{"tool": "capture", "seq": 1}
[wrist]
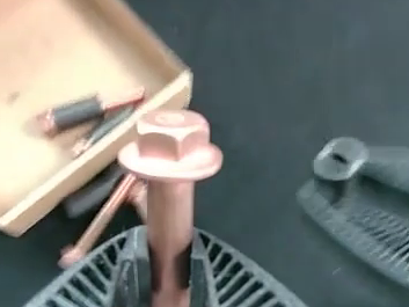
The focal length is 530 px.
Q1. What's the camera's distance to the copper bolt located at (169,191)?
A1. 4.6 inches

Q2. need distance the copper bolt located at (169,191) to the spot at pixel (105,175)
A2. 10.2 inches

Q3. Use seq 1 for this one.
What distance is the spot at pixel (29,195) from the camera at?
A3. 14.1 inches

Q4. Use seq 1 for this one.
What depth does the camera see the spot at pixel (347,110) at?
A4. 16.1 inches

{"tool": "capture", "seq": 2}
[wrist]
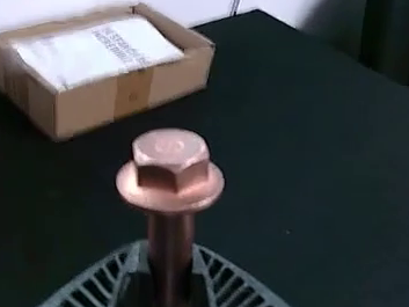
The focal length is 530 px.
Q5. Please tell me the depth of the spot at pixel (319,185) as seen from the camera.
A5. 18.6 inches

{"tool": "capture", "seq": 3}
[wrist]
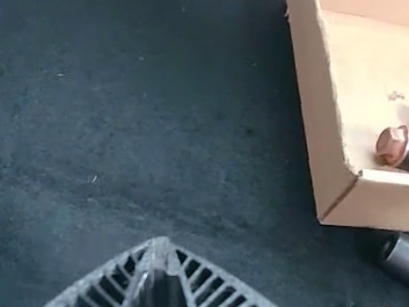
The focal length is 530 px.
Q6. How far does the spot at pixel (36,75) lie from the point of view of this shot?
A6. 9.9 inches

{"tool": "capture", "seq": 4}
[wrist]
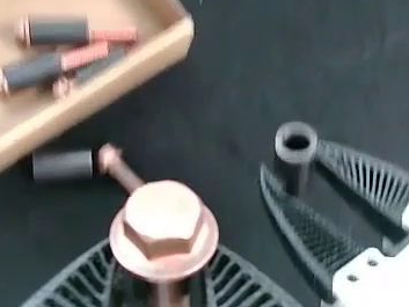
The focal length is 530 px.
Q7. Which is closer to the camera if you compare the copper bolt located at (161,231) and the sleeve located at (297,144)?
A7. the copper bolt

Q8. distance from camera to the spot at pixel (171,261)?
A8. 4.4 inches

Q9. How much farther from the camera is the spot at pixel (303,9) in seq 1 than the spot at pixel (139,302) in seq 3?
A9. 13.1 inches

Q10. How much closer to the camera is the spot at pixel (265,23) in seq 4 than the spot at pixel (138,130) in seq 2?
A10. 3.8 inches

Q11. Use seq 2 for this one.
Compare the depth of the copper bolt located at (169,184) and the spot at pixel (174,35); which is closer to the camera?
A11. the copper bolt located at (169,184)

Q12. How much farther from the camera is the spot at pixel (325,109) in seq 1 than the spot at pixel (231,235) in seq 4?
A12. 2.8 inches

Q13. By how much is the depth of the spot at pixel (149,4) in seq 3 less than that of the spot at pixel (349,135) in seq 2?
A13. 9.9 inches

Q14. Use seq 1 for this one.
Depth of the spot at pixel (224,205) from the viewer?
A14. 14.8 inches

